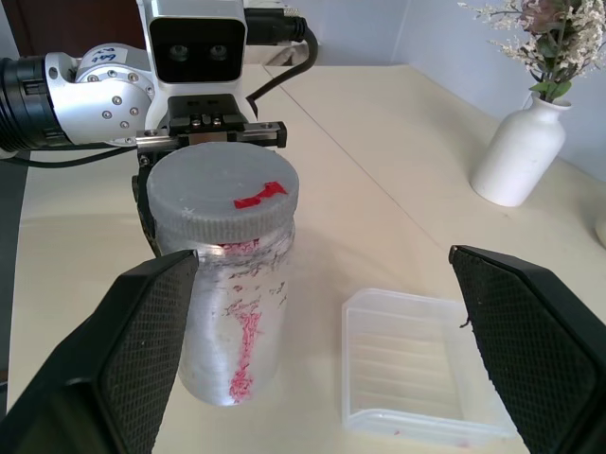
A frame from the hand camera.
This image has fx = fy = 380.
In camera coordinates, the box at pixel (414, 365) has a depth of 30.1 cm.
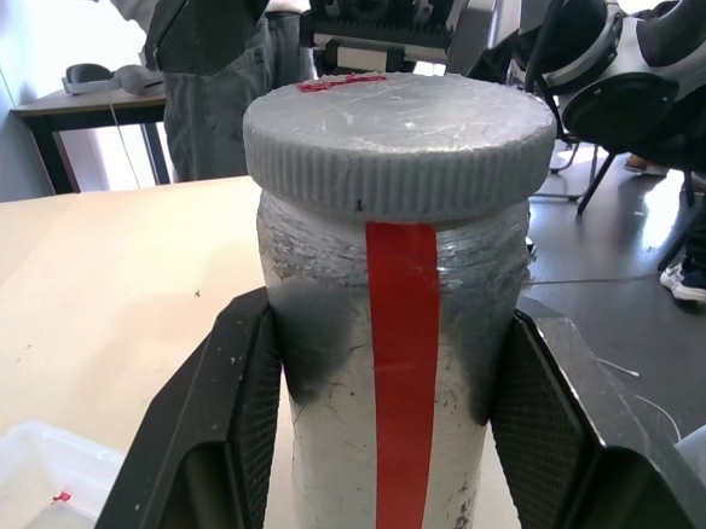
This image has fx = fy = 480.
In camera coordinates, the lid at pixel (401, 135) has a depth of 6.2 cm.
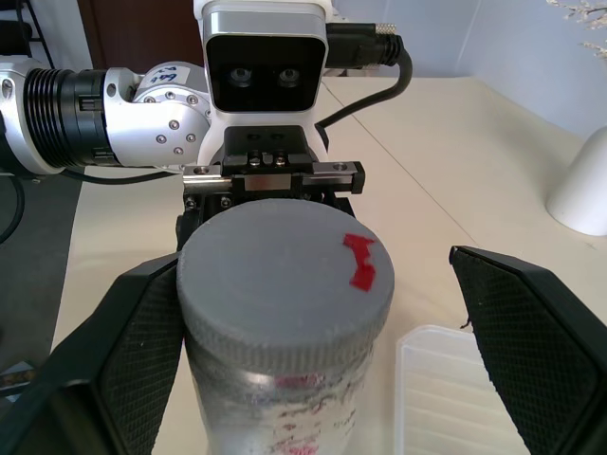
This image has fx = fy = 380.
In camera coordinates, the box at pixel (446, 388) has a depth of 27.4 cm.
